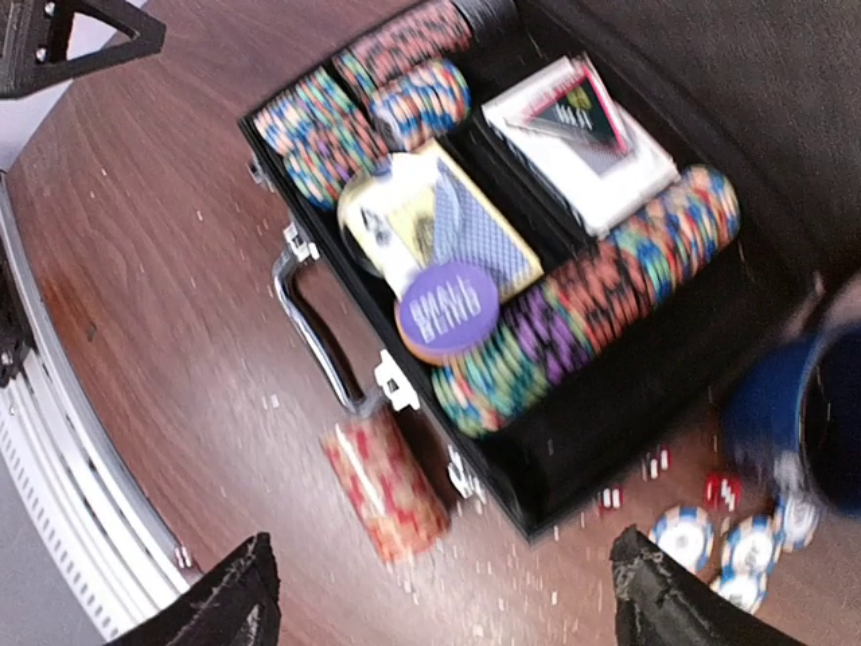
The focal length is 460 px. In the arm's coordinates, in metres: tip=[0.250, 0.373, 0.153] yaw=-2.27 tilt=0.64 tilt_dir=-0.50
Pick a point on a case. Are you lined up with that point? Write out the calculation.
Case: at (545, 464)
Spot straight below the gripper: (478, 491)
Error right in the image ≈ 0.033 m
Error up in the image ≈ 0.009 m
Image right, in the arm's axes = (cos(yaw), sin(yaw)) = (cos(-2.27), sin(-2.27)) = (-0.644, -0.765)
Image up, in the arm's axes = (-sin(yaw), cos(yaw)) = (0.765, -0.644)
Move = error right × image right + error up × image up = 0.033 × (-0.644, -0.765) + 0.009 × (0.765, -0.644) = (-0.014, -0.031) m
New position = tip + move = (0.250, 0.373) + (-0.014, -0.031) = (0.236, 0.342) m
Distance to move = √((-0.014)² + (-0.031)²) = 0.034 m
Lined up (within 0.02 m)? 0.034 ≥ 0.02, so no
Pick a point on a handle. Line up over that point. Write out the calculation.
Handle: at (288, 263)
Spot straight below the gripper: (478, 491)
Error right in the image ≈ -0.103 m
Error up in the image ≈ 0.119 m
Image right, in the arm's axes = (cos(yaw), sin(yaw)) = (cos(-2.27), sin(-2.27)) = (-0.644, -0.765)
Image up, in the arm's axes = (-sin(yaw), cos(yaw)) = (0.765, -0.644)
Move = error right × image right + error up × image up = -0.103 × (-0.644, -0.765) + 0.119 × (0.765, -0.644) = (0.157, 0.002) m
New position = tip + move = (0.250, 0.373) + (0.157, 0.002) = (0.407, 0.375) m
Distance to move = √(0.157² + 0.002²) = 0.157 m
Already lined up (within 0.02 m)? 0.157 ≥ 0.02, so no
